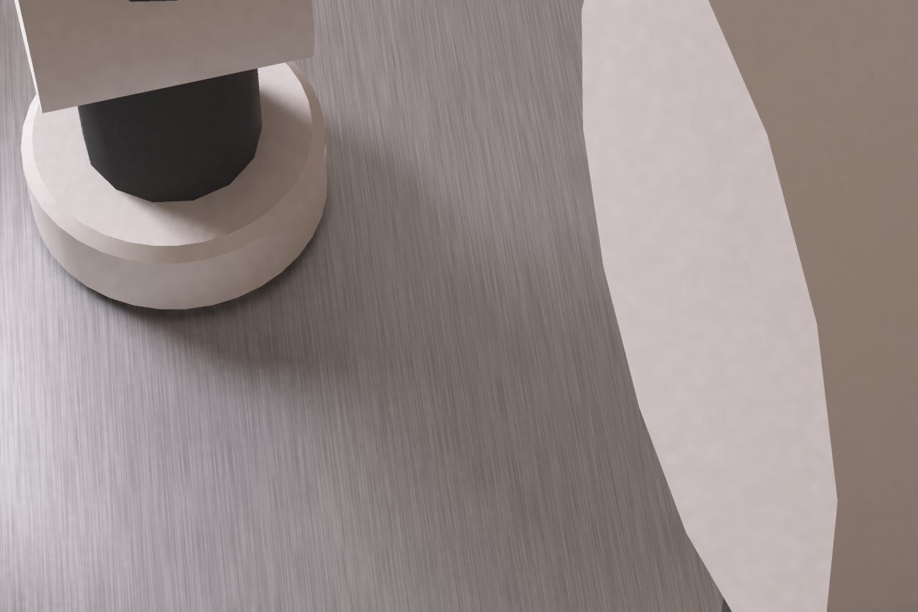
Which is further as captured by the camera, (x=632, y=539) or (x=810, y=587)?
(x=632, y=539)

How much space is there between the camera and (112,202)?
77.4cm

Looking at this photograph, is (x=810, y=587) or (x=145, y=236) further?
(x=145, y=236)

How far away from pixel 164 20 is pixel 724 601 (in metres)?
0.450

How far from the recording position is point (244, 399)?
777 millimetres

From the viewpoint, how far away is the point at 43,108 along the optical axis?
707 millimetres

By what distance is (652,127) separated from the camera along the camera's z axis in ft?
0.807

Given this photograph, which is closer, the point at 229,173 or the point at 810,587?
the point at 810,587

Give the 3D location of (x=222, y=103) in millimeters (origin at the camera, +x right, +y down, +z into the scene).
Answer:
(-72, -62, 743)

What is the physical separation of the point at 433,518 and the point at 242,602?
0.065 meters

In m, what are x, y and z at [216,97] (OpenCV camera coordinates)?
(-0.073, -0.063, 0.739)

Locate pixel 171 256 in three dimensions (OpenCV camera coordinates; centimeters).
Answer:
(-9.0, -1.6, 76.6)

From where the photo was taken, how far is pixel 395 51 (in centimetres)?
85.3

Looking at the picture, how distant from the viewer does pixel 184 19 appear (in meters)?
0.691

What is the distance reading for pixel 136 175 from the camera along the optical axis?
0.765m

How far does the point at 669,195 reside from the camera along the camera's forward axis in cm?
24.6

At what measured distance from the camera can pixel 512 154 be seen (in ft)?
2.724

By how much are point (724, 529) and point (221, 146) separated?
1.710ft

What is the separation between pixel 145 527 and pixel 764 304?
21.61 inches

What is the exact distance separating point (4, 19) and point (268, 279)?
0.484ft

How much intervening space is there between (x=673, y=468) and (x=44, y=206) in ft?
1.747
